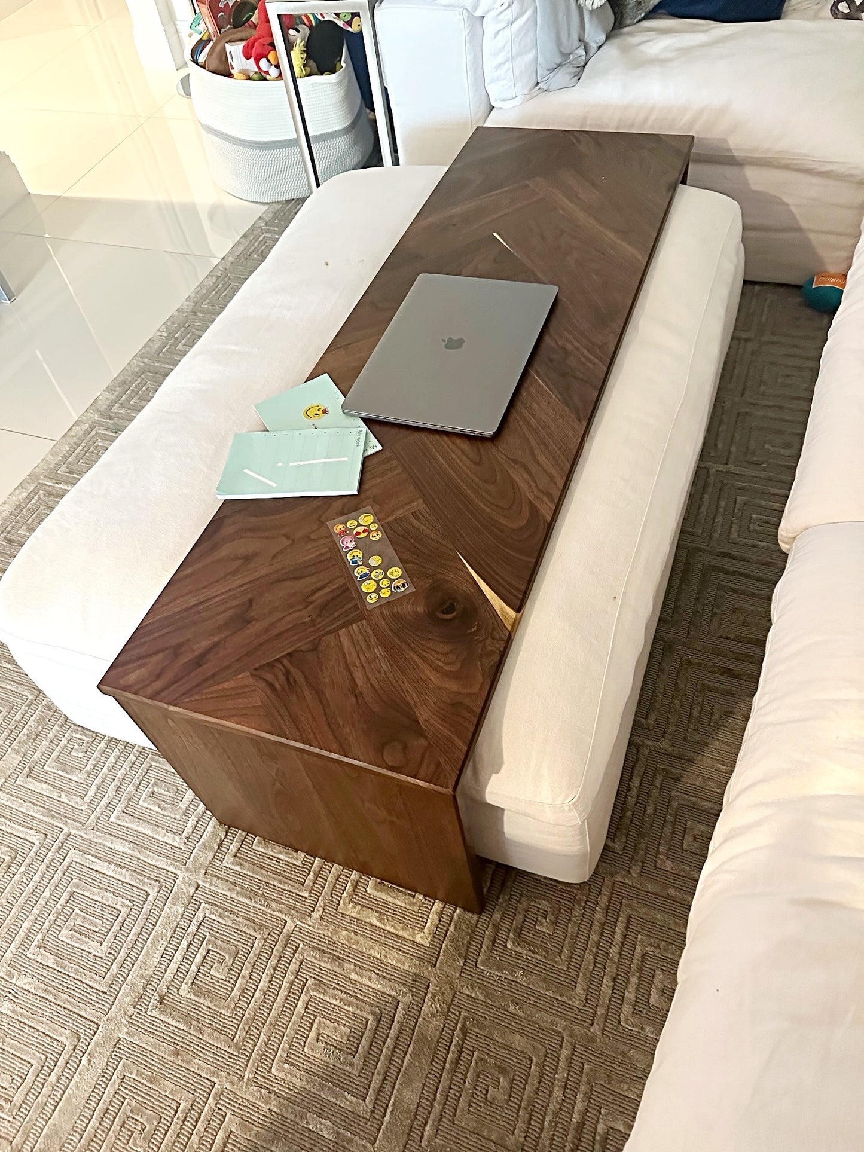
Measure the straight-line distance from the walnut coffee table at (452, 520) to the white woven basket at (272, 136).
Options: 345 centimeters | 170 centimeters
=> 170 centimeters
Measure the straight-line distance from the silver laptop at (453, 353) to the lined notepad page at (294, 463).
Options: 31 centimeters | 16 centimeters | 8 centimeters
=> 31 centimeters
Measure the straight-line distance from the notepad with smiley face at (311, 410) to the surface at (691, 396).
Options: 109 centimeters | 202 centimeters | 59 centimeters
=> 59 centimeters
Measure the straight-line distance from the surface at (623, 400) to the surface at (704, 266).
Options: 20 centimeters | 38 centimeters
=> 38 centimeters
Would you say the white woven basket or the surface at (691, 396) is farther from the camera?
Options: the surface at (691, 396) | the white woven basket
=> the white woven basket
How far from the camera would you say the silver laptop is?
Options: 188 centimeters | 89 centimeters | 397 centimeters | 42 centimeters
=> 188 centimeters
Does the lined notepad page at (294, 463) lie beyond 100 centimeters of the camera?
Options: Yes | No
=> Yes
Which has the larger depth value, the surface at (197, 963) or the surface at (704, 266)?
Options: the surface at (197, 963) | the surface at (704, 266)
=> the surface at (704, 266)
